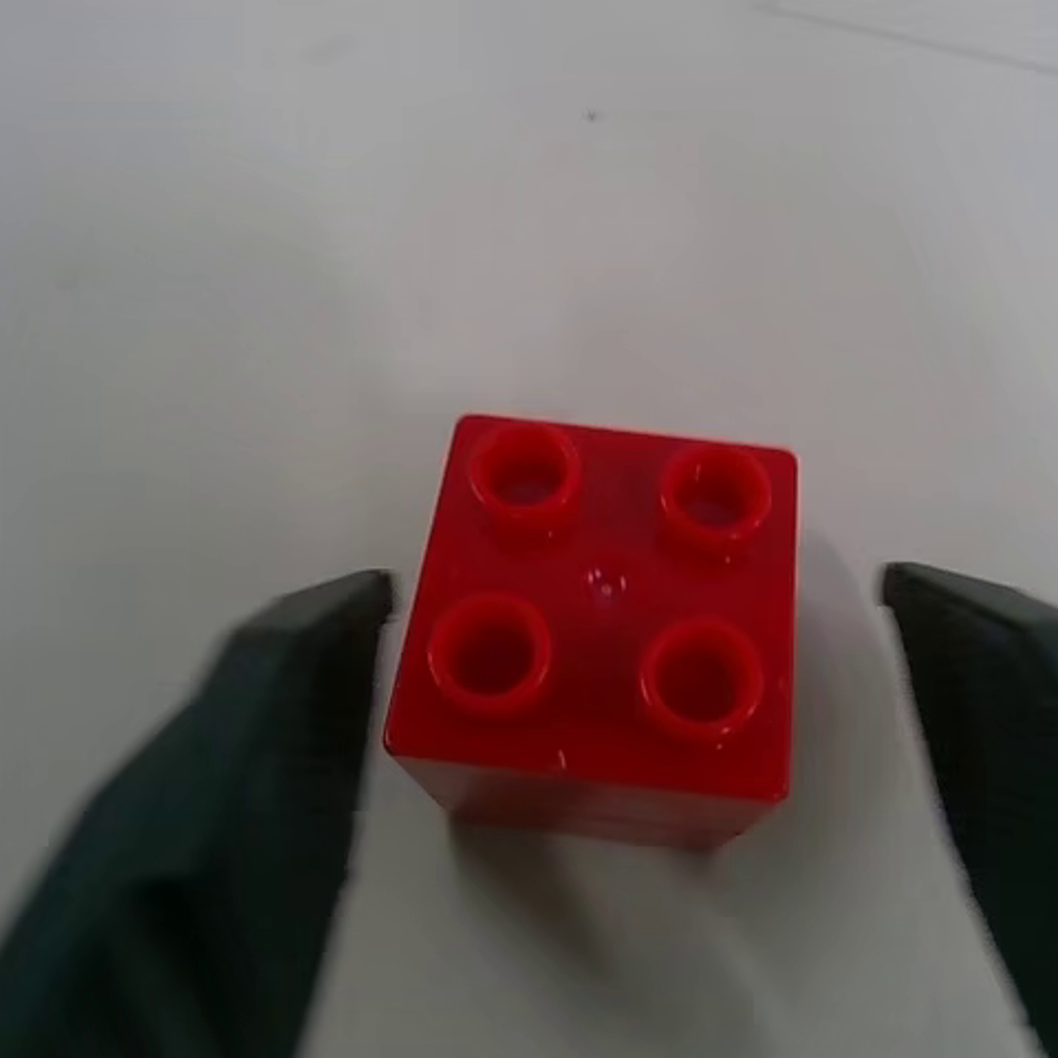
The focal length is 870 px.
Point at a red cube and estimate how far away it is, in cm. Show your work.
Pixel: (602, 629)
Opposite edges: (411, 610), (794, 656)
Size in the image = sqrt((794 - 411)**2 + (656 - 610)**2) = 386 px
True size ~ 3.6 cm
Depth = focal length * true size / size in the image = 870 * 3.6 / 386 = 8.1 cm
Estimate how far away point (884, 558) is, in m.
0.113
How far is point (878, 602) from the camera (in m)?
0.109
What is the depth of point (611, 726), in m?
0.078
